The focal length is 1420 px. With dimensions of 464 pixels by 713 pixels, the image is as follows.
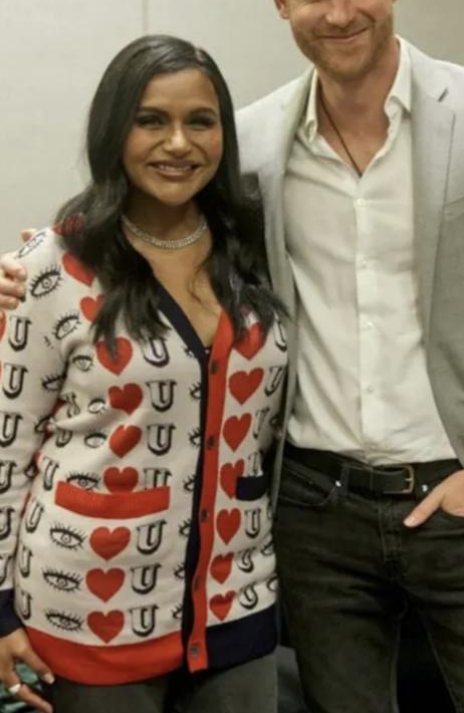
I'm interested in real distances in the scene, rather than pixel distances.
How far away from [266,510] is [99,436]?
30 centimetres

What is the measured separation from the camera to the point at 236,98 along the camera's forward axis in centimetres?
388

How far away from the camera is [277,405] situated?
2055 mm

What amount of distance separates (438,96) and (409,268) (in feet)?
0.83

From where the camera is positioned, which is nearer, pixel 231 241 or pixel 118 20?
pixel 231 241

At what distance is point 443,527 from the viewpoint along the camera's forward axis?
201 centimetres

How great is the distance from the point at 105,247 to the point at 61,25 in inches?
74.8

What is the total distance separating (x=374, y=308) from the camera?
2027 millimetres

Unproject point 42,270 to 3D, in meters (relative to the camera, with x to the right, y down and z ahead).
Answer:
(-0.25, -0.11, 1.90)

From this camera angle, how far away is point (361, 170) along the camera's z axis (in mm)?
2057

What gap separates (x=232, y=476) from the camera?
6.42 ft

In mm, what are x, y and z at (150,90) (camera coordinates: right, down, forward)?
(-111, -359, 1915)

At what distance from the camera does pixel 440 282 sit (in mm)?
1990

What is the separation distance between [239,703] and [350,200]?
727 millimetres

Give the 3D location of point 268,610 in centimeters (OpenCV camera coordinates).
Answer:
(5, 36, 203)

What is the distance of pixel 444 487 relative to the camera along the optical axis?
2006 mm

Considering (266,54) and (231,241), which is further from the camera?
(266,54)

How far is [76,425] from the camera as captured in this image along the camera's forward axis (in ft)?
6.21

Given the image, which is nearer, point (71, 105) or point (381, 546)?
point (381, 546)

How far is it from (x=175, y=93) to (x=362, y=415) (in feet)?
1.72

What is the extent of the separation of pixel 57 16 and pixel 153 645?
2164 mm
